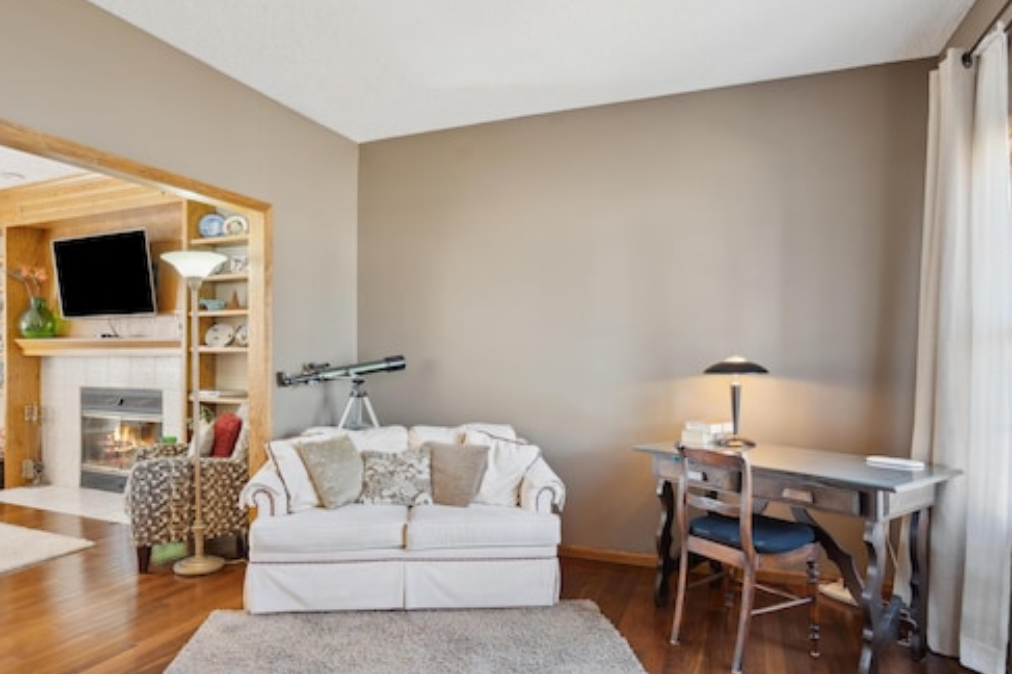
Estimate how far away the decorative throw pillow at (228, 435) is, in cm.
404.7
